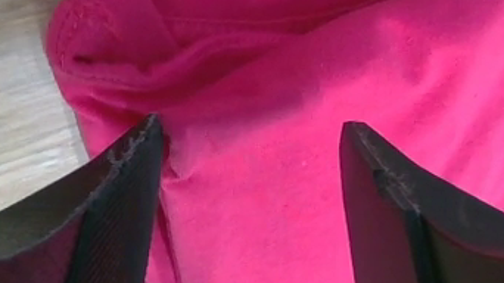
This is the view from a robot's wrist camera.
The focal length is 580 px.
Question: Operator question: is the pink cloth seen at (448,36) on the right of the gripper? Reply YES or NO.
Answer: YES

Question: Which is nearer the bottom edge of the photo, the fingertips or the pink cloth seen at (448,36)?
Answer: the fingertips

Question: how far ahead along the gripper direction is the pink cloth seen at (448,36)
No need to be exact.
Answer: 2in

